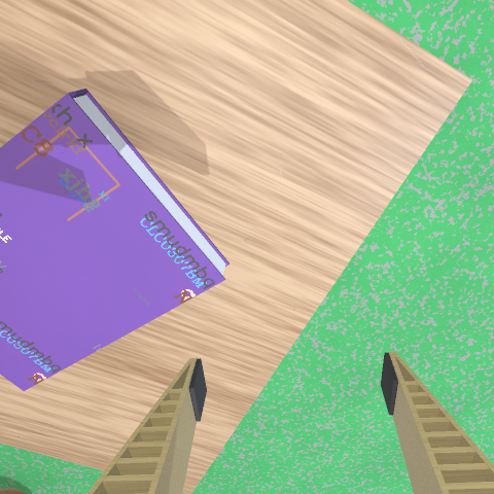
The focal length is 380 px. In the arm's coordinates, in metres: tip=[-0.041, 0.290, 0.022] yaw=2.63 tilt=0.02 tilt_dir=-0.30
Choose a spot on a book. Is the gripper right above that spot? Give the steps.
Book: at (71, 245)
Where the gripper would land: (292, 233)
Offset right in the image: about -0.134 m
Offset up in the image: about 0.006 m (measured parallel to the ground, though from here the point appears below the landing spot)
Image right, in the arm's axes = (cos(yaw), sin(yaw)) = (cos(2.63), sin(2.63)) = (-0.872, 0.490)
Image up, in the arm's axes = (-sin(yaw), cos(yaw)) = (-0.490, -0.872)
Move = offset right * image right + offset up * image up = -0.134 * (-0.872, 0.490) + 0.006 * (-0.490, -0.872) = (0.114, -0.071) m
New position = tip + move = (-0.041, 0.290) + (0.114, -0.071) = (0.073, 0.219) m
Distance to move = sqrt(0.114^2 + (-0.071)^2) = 0.134 m
Lined up (within 0.02 m)? 0.134 >= 0.02, so no
